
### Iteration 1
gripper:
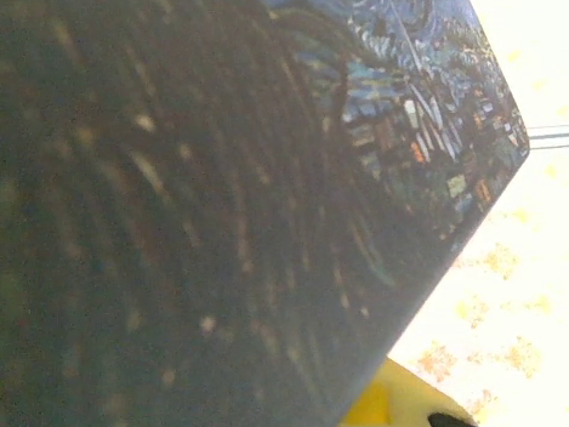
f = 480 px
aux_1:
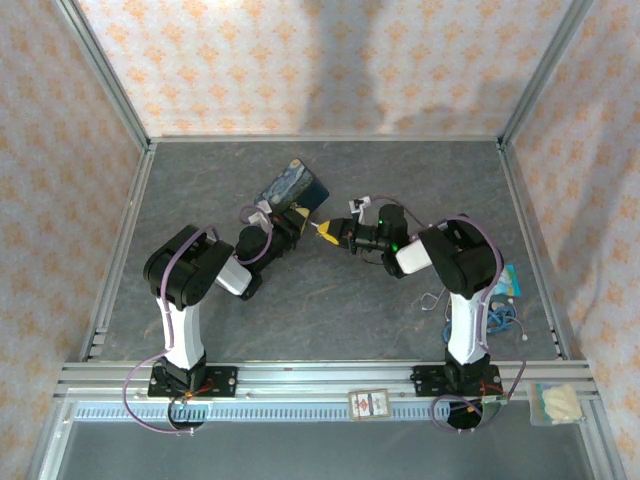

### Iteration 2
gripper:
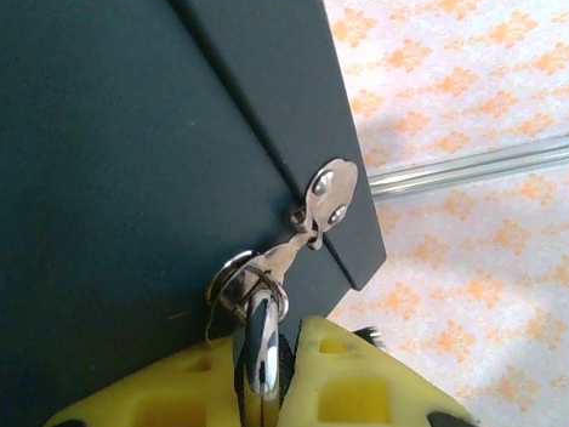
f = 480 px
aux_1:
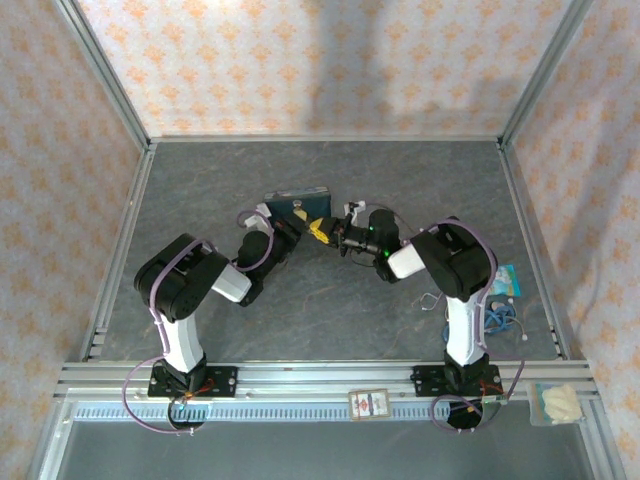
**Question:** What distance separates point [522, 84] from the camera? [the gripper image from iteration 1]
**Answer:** about 69.1 centimetres

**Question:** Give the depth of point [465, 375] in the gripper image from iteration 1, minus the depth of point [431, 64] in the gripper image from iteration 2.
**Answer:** 9.9 centimetres

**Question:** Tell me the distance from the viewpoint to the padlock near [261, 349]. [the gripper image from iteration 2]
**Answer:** about 7.4 centimetres

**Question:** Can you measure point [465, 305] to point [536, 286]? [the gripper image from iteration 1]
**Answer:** about 11.2 centimetres

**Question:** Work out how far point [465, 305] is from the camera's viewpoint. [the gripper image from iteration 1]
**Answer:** about 74.5 centimetres

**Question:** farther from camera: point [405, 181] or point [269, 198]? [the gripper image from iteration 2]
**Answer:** point [405, 181]

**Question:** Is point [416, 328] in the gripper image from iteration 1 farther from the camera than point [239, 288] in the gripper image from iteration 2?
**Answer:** yep

